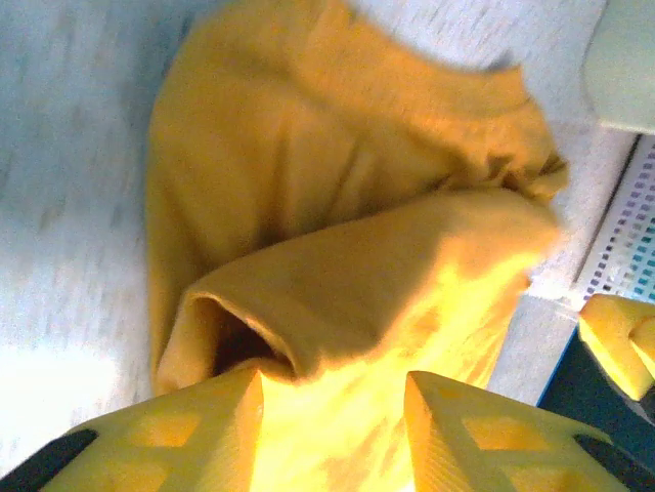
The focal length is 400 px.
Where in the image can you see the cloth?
[333, 384]

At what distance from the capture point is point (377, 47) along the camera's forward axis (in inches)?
5.53

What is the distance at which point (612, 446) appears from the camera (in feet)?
0.198

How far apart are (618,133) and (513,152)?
0.834ft

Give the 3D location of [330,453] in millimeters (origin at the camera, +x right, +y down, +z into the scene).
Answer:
(1, 90, 172)

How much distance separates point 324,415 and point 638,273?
0.423 meters

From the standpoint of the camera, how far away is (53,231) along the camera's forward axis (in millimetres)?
96

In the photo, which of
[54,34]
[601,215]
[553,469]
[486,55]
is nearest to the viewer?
[553,469]

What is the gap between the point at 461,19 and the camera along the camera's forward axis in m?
0.168

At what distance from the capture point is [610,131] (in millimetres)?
361

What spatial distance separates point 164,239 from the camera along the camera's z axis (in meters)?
0.113

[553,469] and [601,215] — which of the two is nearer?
[553,469]

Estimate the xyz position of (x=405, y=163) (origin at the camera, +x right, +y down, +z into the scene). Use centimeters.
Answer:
(3.3, -3.5, 16.9)

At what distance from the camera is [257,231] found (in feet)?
0.426

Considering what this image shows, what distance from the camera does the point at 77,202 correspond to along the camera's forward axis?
0.097m

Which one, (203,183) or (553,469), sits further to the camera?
(203,183)

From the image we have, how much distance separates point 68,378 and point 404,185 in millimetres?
138

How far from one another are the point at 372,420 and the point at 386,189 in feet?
0.344
